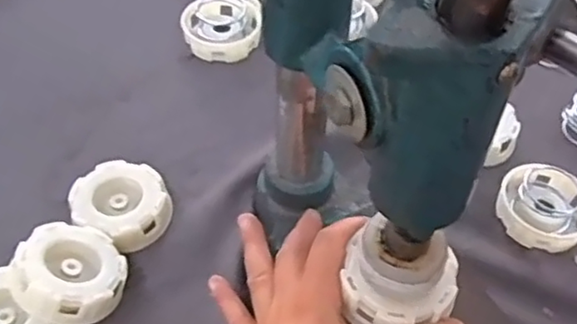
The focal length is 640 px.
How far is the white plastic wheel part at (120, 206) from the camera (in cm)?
43.8
